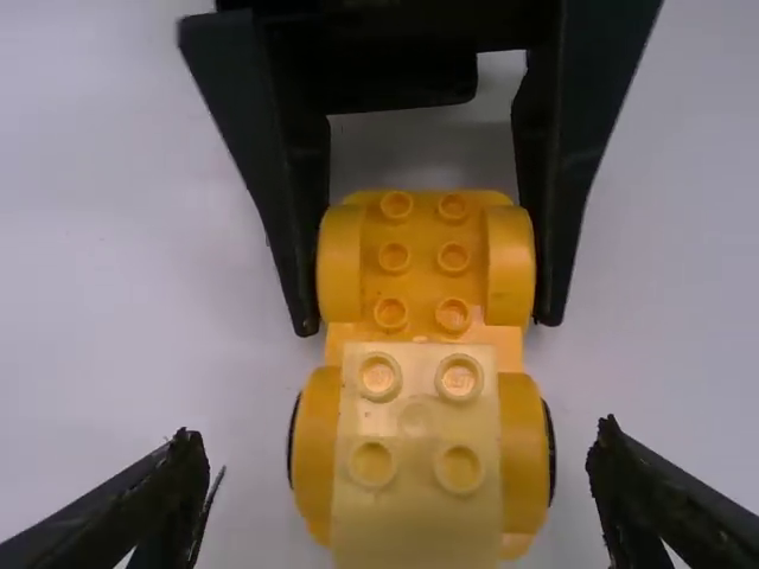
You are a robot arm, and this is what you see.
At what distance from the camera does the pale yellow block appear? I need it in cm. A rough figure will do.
I'd say 9 cm.
